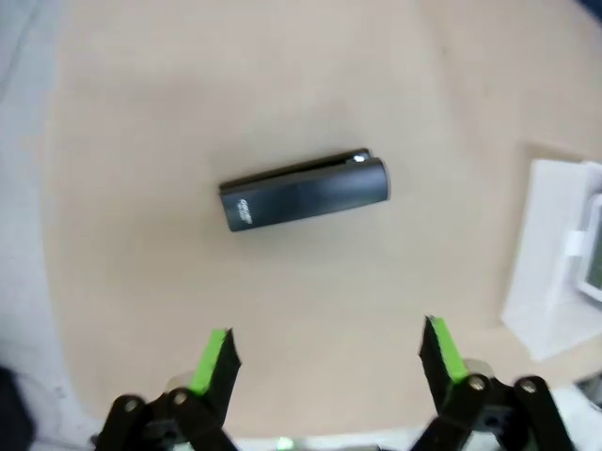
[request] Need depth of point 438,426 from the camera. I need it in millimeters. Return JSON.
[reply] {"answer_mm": 74}
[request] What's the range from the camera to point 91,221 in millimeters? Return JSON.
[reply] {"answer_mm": 239}
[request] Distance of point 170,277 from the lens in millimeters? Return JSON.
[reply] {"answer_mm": 266}
